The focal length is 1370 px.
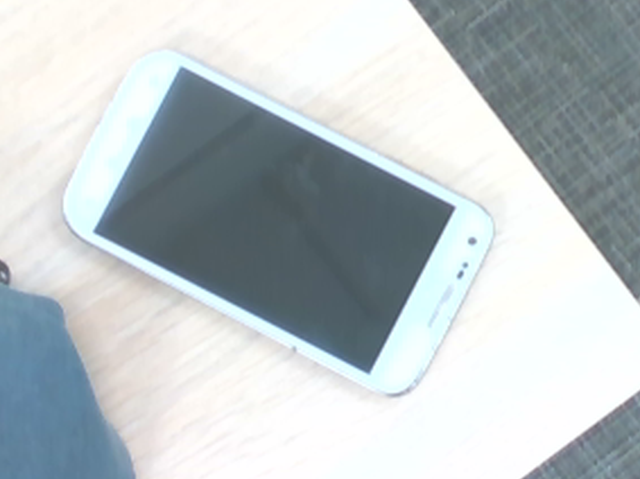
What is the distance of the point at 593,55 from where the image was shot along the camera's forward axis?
122.3 cm

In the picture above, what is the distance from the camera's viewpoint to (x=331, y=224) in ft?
1.420

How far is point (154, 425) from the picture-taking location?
44.0 centimetres

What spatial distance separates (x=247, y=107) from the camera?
1.438ft

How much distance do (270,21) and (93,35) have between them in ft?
0.181

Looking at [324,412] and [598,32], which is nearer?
[324,412]

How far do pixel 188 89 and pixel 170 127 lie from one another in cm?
1.3

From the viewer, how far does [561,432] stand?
1.391ft

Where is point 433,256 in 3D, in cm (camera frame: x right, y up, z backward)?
(3.5, -0.5, -42.6)

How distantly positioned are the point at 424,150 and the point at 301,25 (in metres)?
0.056

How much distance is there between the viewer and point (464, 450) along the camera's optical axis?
1.403ft

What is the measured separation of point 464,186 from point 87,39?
12.8 centimetres

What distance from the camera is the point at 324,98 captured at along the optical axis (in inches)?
17.21

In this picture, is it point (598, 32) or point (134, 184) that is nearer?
point (134, 184)

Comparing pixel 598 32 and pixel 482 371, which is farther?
pixel 598 32

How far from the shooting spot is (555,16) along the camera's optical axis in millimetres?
1228

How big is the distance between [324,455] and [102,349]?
0.078 metres

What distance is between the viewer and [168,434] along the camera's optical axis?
17.28 inches

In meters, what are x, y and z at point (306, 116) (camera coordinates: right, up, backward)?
(-0.004, 0.039, -0.438)

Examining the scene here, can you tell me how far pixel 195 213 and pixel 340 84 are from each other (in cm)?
6.1

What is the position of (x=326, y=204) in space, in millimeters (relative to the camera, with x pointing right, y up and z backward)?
(2, 11, -434)
